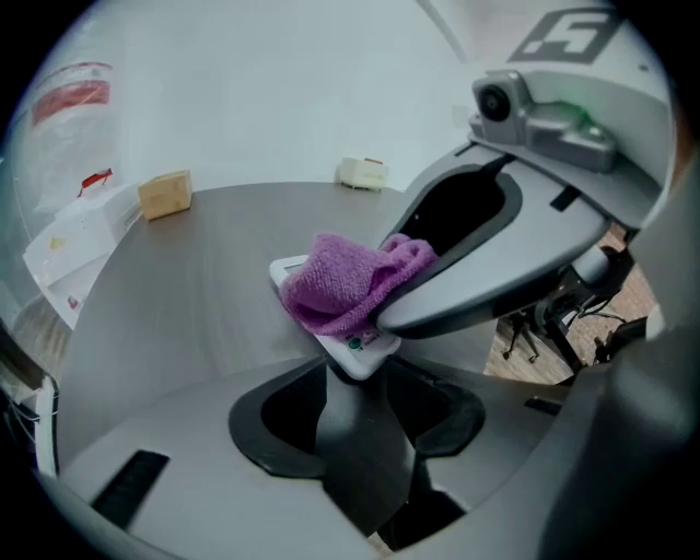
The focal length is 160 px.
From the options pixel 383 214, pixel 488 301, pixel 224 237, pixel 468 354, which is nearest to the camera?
pixel 488 301

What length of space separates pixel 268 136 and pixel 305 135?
152 mm

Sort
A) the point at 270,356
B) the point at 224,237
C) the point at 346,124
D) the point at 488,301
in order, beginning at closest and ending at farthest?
the point at 488,301 < the point at 270,356 < the point at 224,237 < the point at 346,124

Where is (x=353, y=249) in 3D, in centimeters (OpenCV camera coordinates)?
(0.0, -1.3, 8.0)

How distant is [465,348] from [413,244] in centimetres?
12.4

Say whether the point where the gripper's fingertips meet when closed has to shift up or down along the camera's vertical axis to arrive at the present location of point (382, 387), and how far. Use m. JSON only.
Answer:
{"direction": "down", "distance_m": 0.022}

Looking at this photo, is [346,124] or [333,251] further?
[346,124]

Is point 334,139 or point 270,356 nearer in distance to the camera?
point 270,356

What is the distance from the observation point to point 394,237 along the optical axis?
0.094 m

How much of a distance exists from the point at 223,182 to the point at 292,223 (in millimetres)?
459

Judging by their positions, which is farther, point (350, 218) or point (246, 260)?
point (350, 218)

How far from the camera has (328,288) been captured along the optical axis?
0.078 meters

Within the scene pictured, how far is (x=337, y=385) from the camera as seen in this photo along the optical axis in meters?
0.096

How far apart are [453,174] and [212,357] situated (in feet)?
0.676

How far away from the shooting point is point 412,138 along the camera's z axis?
855 mm

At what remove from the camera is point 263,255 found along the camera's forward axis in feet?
0.625

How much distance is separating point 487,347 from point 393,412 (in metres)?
0.125

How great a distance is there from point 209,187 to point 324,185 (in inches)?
17.46

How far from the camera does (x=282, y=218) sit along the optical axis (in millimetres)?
292

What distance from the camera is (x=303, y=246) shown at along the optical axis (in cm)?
22.2

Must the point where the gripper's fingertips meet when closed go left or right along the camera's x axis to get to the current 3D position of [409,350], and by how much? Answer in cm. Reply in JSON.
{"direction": "right", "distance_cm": 3.8}

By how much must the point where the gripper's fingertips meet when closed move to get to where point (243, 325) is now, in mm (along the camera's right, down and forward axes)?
(-96, -15, 5)

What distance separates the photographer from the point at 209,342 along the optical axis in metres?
0.096

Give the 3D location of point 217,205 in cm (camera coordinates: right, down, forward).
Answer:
(-32.7, -17.3, 31.1)

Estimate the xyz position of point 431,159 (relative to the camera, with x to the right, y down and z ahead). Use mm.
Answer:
(623, -942, 1078)

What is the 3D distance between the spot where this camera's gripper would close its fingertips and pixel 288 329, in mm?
62

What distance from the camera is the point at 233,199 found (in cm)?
35.4
